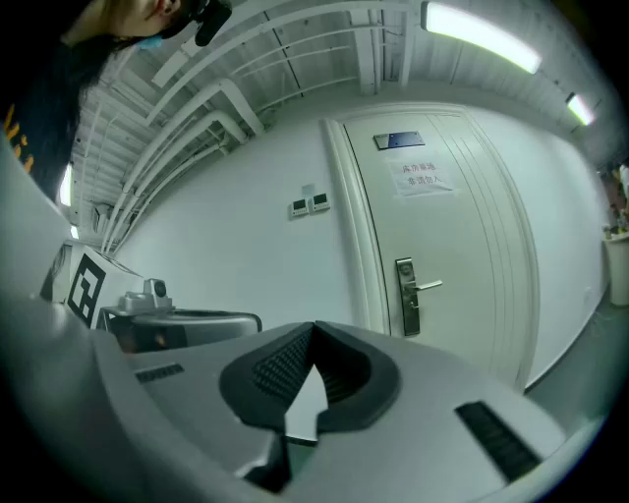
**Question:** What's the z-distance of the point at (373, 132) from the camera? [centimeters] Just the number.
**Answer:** 69.3

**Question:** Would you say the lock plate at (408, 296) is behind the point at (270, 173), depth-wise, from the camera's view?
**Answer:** no

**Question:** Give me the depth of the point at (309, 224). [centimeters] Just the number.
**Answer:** 71.2

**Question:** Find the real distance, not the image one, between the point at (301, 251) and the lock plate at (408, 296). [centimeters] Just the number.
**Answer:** 51.1

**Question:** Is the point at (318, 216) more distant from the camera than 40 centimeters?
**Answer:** yes

